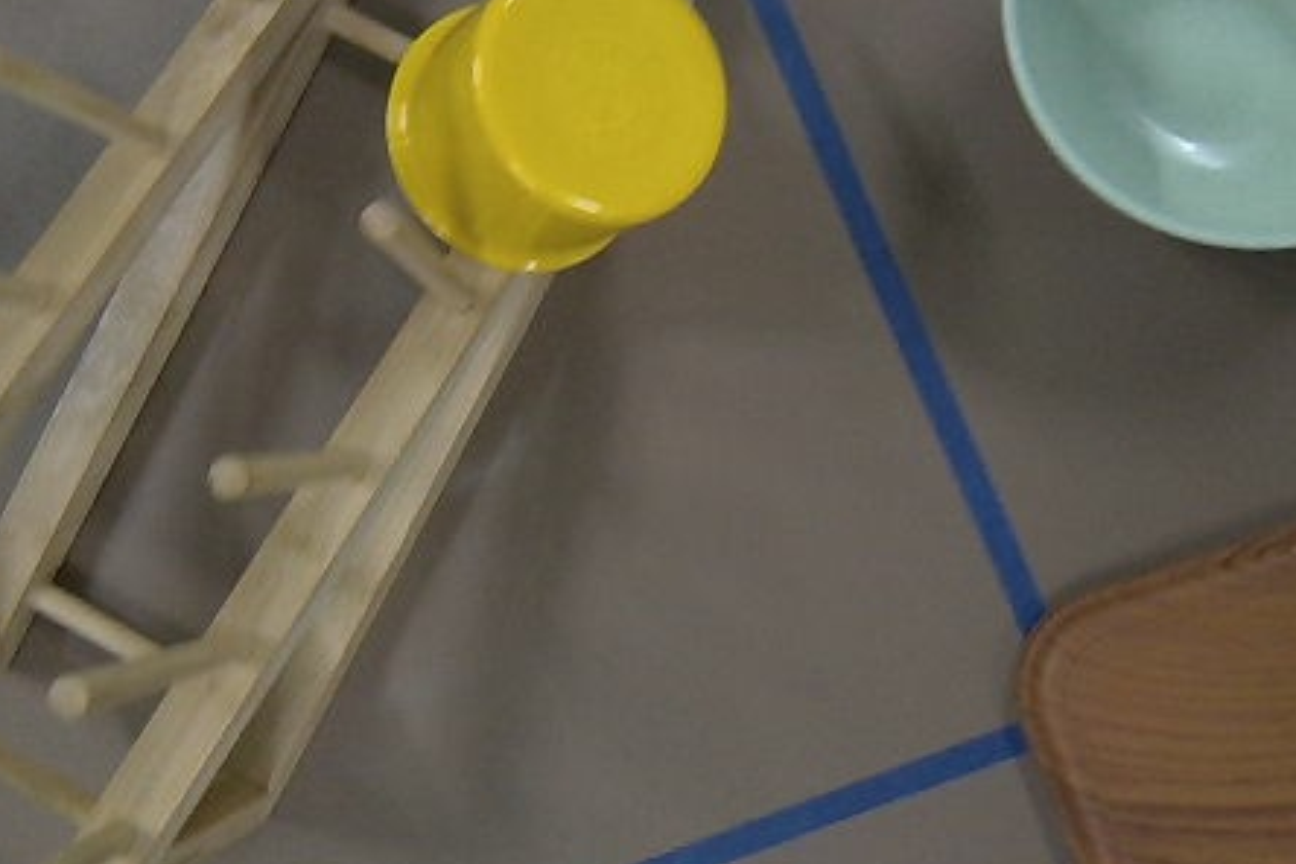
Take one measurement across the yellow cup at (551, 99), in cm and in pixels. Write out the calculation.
True span: about 6.3 cm
Endpoints: (480, 6), (647, 223)
Apparent span = sqrt((647 - 480)^2 + (223 - 6)^2) = 274 px
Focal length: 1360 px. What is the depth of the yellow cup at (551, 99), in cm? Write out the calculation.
Depth = focal length * true span / apparent span = 1360 * 6.3 / 274 = 31.3 cm
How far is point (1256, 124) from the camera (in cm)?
40.5
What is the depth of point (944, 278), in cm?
42.0
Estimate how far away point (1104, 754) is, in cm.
40.4
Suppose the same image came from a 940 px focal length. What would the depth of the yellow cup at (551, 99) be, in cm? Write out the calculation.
Depth = focal length * true span / apparent span = 940 * 6.3 / 274 = 21.6 cm
